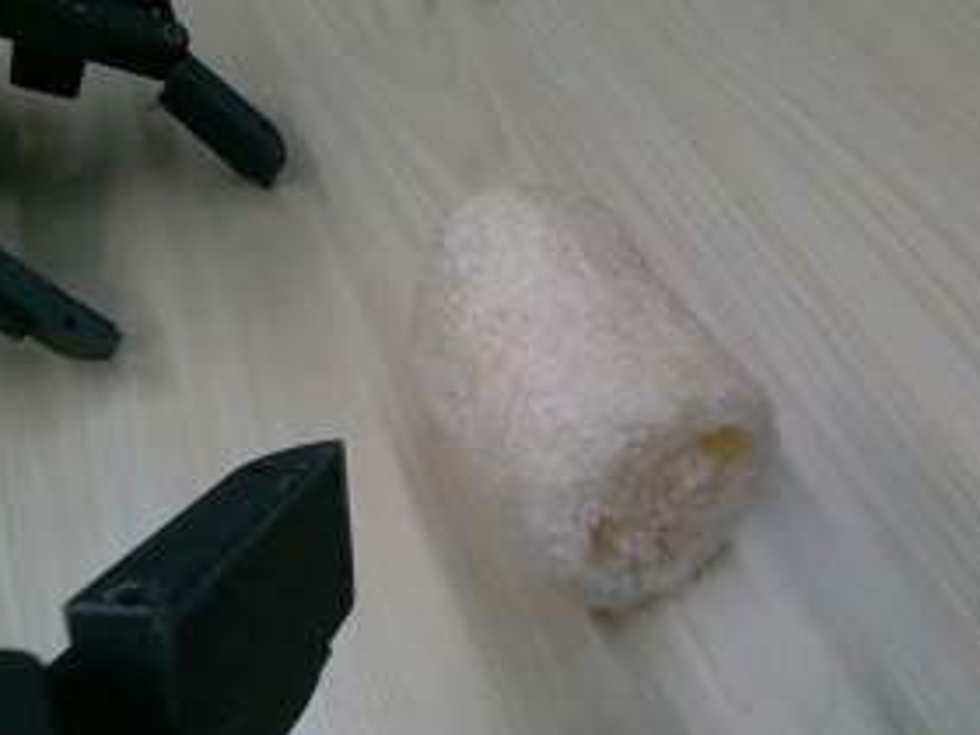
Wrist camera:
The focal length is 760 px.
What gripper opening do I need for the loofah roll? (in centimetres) roughly 5.8 cm
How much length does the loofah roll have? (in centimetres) roughly 9.7 cm
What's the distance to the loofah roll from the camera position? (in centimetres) roughly 14.3 cm
